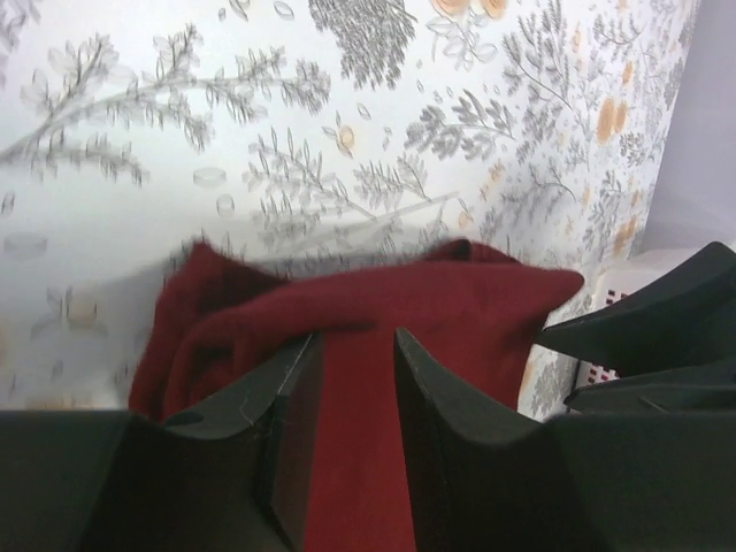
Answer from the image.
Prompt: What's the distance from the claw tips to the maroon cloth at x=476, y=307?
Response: 9.8cm

